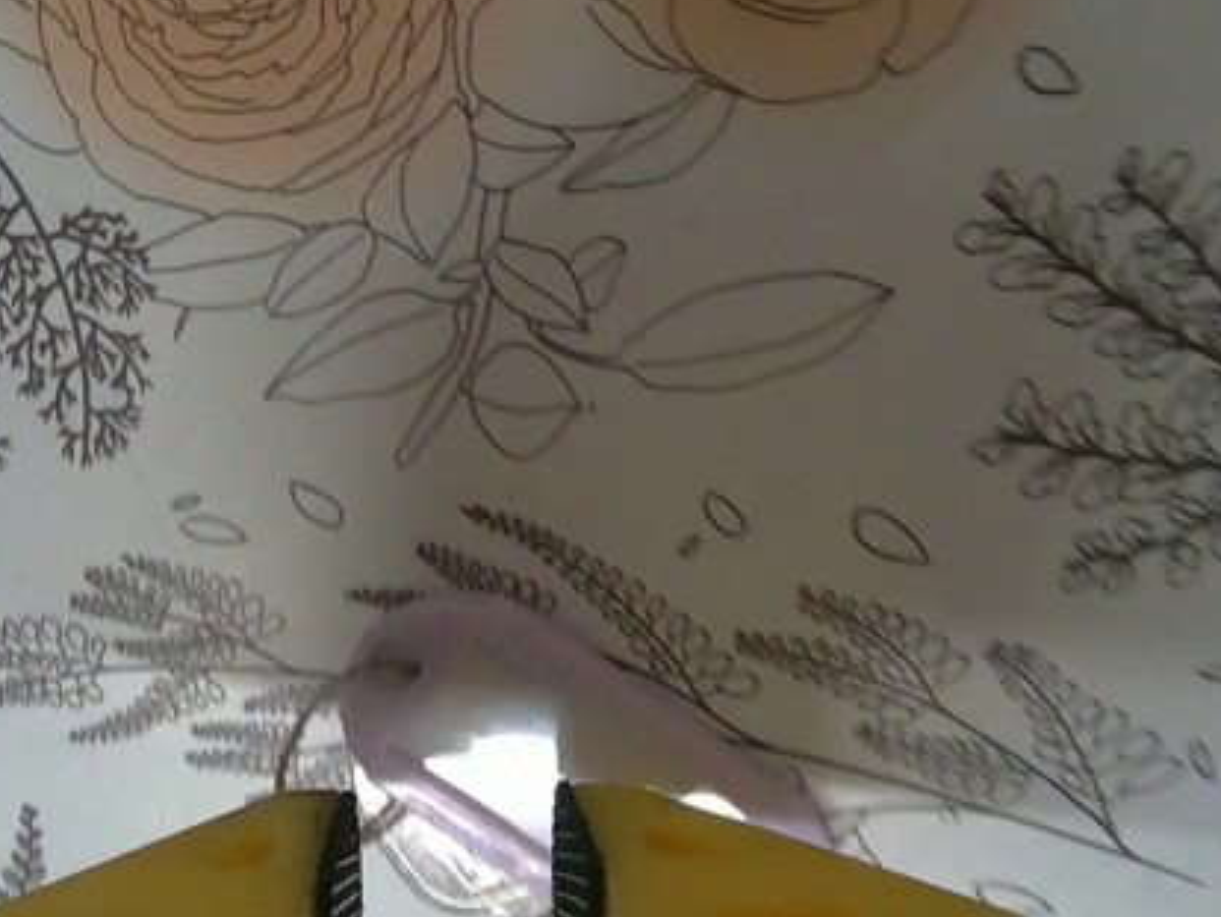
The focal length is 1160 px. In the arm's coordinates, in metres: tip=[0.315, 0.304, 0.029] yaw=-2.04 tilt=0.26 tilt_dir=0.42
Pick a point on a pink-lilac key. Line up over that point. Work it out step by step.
Pink-lilac key: pixel (479, 726)
Where the gripper would land: (481, 754)
Offset right in the picture ~ 0.000 m
Offset up in the picture ~ 0.003 m
Picture right, in the arm's axes = (cos(yaw), sin(yaw)) = (cos(-2.04), sin(-2.04)) = (-0.452, -0.892)
Picture up, in the arm's axes = (-sin(yaw), cos(yaw)) = (0.892, -0.452)
Move = offset right * picture right + offset up * picture up = 0.000 * (-0.452, -0.892) + 0.003 * (0.892, -0.452) = (0.003, -0.001) m
Goal = tip + move = (0.315, 0.304) + (0.003, -0.001) = (0.318, 0.303) m
Distance to move = sqrt(0.003**2 + (-0.001)**2) = 0.003 m
Lined up to begin with (within 0.02 m)? 0.003 < 0.02, so yes
